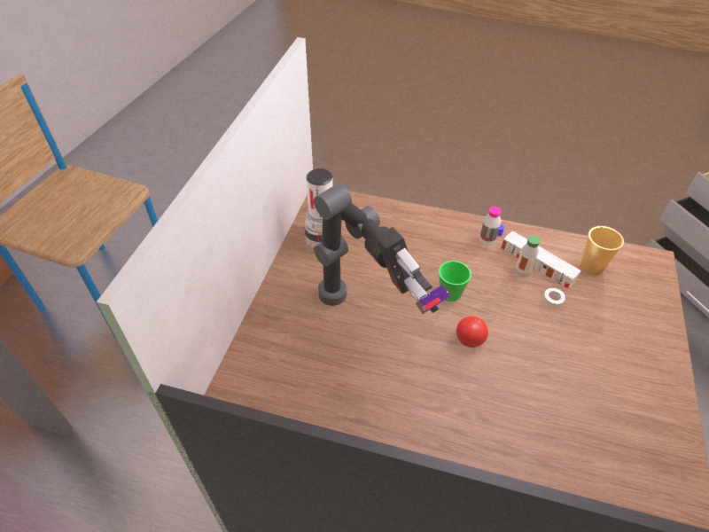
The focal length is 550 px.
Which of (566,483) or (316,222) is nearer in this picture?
(566,483)

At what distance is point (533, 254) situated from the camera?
137.5 centimetres

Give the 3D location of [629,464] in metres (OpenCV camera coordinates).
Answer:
(0.558, 0.401, 1.105)

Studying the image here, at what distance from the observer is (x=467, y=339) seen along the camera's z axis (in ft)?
4.100

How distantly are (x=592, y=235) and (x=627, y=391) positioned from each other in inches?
16.32

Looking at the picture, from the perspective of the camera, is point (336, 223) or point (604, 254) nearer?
point (336, 223)

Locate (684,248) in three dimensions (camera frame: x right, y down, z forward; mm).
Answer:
(1419, -74, 2343)

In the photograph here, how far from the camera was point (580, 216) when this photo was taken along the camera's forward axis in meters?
2.682

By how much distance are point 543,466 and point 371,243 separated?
573mm

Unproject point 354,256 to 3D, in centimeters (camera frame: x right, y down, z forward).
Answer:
(-0.1, -2.5, 148.5)

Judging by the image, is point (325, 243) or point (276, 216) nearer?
point (325, 243)

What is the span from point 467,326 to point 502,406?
0.622 feet

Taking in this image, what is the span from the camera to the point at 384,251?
1.098 m

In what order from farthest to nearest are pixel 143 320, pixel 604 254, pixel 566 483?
1. pixel 604 254
2. pixel 566 483
3. pixel 143 320

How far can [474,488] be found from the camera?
2.981ft

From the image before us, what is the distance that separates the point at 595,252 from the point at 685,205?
1232 millimetres

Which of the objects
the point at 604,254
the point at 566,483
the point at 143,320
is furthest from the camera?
the point at 604,254

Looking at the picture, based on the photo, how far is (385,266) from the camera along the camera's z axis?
3.838 ft

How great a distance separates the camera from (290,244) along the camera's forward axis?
1.515 m

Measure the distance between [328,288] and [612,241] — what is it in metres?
0.749

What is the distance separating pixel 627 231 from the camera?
261.3 cm

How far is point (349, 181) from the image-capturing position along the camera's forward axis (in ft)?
9.354

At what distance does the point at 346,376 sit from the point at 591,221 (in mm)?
1907
